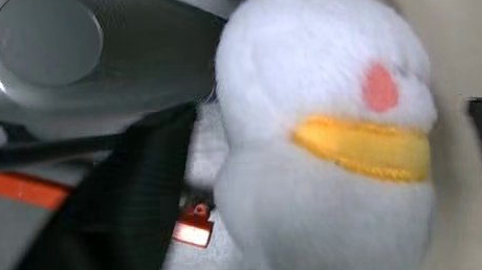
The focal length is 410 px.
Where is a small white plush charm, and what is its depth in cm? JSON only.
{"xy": [326, 194], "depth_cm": 8.2}
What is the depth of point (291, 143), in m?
0.088
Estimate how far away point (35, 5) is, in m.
0.213
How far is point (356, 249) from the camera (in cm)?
7.6
